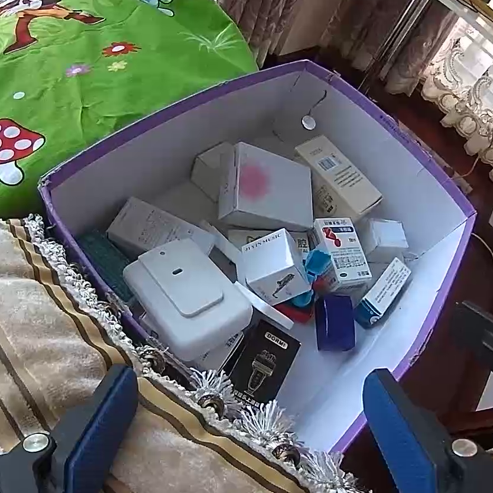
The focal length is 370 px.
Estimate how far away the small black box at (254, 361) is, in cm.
27.6
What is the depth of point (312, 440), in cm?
23.1
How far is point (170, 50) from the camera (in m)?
0.293
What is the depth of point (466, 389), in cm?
92.2
